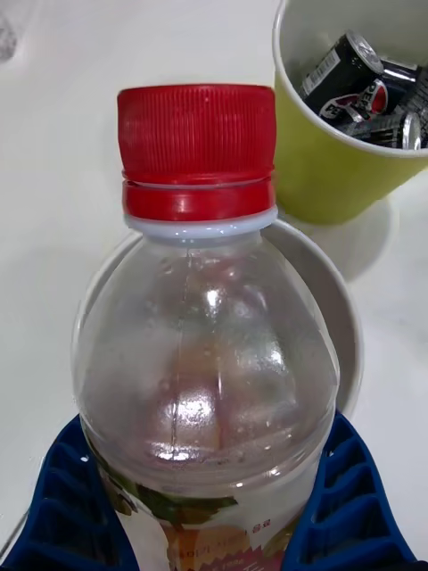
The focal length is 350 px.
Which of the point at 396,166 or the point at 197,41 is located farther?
the point at 197,41

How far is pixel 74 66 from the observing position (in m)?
0.543

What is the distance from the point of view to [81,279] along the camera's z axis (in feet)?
1.561

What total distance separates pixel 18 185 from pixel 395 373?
0.584m

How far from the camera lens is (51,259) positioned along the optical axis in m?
0.481

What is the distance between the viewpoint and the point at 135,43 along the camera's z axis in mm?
551

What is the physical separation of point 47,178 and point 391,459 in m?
0.602

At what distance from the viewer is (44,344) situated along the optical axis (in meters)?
0.460

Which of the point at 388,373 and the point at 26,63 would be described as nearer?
the point at 388,373

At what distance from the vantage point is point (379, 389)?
1.494 ft

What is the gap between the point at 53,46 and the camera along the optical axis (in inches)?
21.59

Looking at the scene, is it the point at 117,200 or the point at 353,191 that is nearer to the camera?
the point at 353,191

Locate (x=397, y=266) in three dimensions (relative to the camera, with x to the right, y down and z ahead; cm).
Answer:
(25.6, -2.9, 48.3)

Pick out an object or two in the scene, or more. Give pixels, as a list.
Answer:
- plastic bottle (205, 358)
- red cap (196, 144)

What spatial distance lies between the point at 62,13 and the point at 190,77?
0.775 feet

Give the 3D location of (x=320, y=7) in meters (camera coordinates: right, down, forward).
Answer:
(0.105, -0.272, 0.338)

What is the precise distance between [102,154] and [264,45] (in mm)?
309

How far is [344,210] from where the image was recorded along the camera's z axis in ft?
1.403
